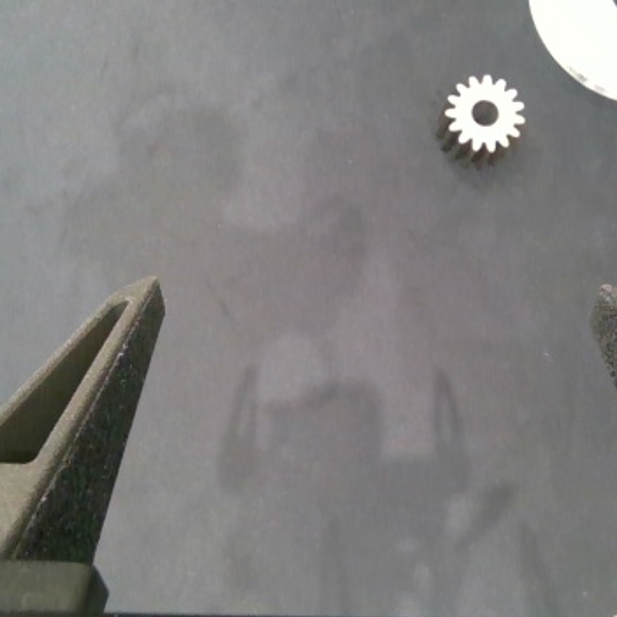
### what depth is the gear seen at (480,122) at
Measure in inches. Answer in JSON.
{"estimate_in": 12.3}

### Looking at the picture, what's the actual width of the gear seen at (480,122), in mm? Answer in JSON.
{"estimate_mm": 40}

